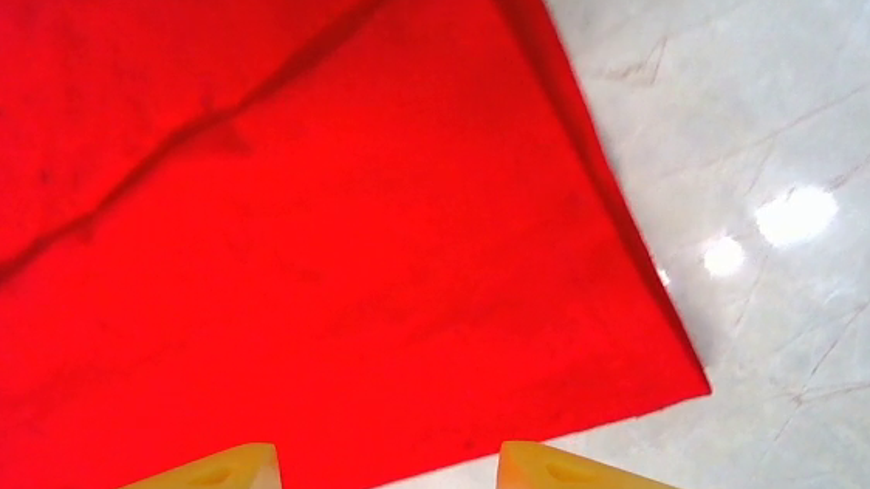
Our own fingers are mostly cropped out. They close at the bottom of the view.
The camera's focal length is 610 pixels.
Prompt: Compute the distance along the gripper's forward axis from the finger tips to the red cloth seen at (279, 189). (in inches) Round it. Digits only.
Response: 4

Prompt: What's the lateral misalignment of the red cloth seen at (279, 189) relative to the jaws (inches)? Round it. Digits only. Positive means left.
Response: 1

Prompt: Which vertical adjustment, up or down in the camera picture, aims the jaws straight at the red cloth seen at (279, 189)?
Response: up

